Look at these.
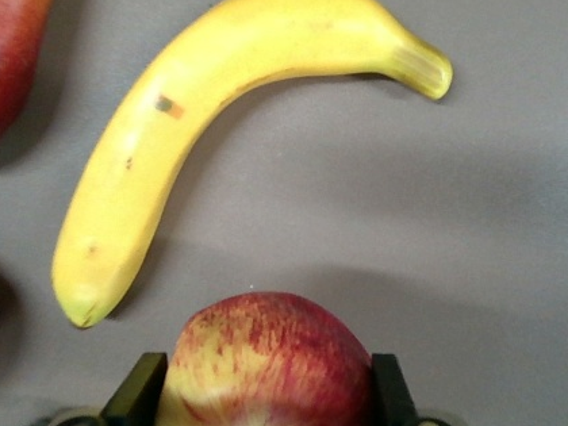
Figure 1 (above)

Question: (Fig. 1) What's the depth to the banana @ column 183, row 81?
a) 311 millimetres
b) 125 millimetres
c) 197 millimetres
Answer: c)

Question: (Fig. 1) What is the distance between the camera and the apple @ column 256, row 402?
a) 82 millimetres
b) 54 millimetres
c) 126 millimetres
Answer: c)

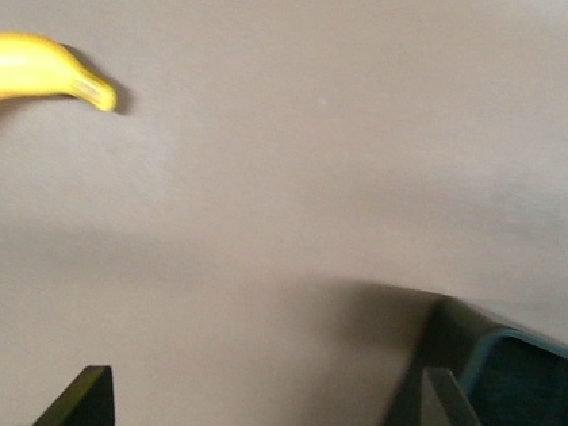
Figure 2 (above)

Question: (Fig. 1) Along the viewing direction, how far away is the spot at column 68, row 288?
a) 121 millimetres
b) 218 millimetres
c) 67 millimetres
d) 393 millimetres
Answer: b)

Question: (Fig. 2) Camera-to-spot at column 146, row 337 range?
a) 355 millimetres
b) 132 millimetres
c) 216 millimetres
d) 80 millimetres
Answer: a)

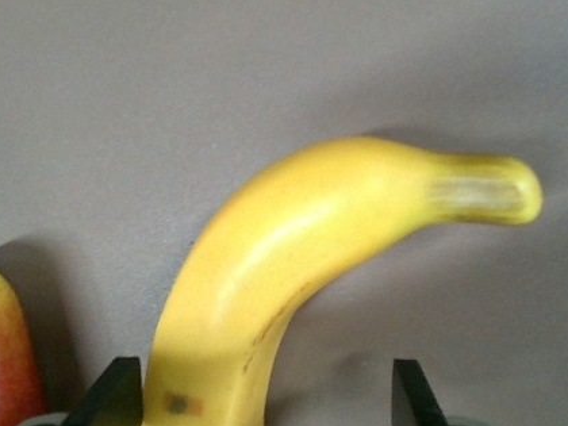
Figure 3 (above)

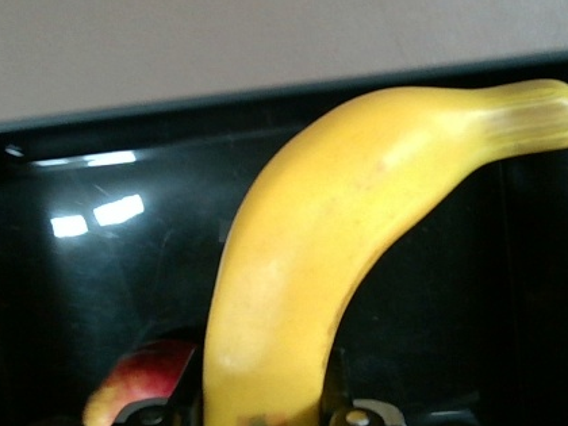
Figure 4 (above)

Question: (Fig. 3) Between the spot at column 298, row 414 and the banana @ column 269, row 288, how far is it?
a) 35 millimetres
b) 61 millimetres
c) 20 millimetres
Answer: b)

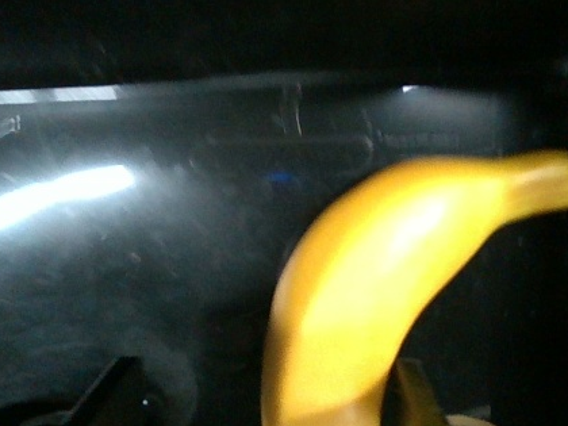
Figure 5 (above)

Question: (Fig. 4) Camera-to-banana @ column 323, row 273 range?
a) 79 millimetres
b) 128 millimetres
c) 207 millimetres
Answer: b)

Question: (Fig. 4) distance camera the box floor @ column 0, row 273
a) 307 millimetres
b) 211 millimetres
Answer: a)

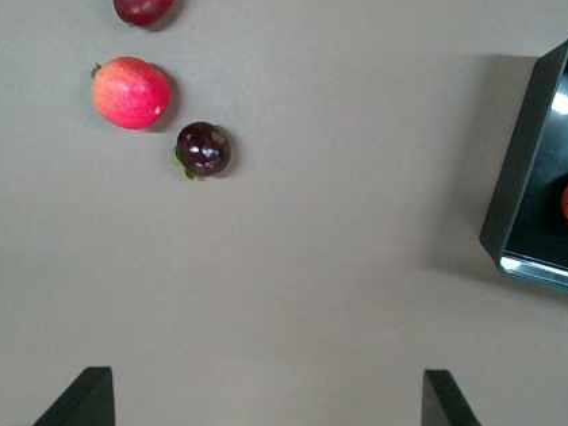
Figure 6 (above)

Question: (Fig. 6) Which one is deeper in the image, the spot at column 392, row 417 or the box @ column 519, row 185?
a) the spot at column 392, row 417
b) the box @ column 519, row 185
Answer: a)

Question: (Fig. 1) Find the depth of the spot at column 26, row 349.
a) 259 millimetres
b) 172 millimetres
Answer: a)

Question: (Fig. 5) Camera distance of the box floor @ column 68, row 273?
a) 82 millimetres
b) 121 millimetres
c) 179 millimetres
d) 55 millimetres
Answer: c)

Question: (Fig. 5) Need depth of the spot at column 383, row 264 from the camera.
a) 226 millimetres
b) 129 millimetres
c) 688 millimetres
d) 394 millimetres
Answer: b)

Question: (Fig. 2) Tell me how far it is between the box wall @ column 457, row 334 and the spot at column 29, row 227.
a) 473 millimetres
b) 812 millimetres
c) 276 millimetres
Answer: c)

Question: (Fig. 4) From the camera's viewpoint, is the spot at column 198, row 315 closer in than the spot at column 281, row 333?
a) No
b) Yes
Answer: a)

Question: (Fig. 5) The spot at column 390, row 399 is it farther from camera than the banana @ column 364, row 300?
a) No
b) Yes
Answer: b)

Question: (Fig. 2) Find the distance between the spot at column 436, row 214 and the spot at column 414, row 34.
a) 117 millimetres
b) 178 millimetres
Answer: a)

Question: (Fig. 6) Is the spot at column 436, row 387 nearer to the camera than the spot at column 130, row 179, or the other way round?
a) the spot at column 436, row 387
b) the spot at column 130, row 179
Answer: a)

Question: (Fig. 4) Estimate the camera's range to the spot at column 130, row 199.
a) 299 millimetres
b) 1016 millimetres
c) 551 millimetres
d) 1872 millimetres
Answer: a)

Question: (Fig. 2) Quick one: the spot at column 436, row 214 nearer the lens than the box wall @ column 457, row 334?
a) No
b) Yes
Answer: a)

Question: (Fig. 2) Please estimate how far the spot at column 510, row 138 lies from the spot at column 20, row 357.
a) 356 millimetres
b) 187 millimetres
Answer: a)

